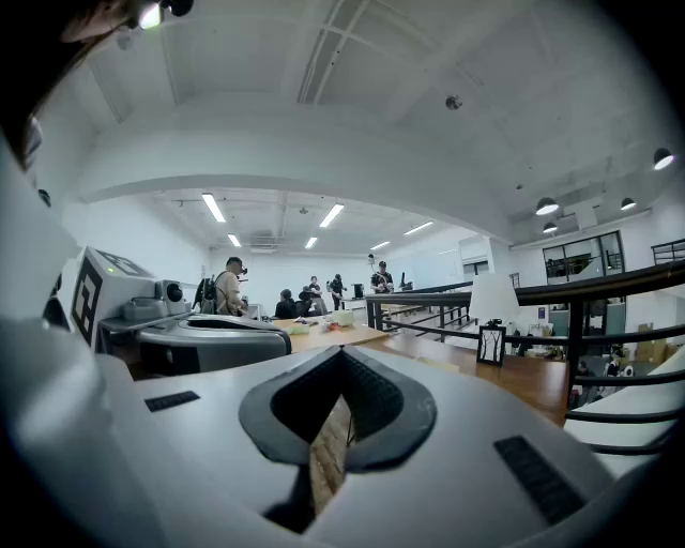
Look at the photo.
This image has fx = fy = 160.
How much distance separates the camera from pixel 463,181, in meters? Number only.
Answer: 2.27
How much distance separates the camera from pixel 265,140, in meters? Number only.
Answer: 1.18
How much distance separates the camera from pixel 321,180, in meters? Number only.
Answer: 1.41
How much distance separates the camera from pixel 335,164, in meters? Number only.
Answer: 1.46
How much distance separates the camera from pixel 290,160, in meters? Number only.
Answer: 1.28
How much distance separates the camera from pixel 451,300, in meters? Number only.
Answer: 0.75
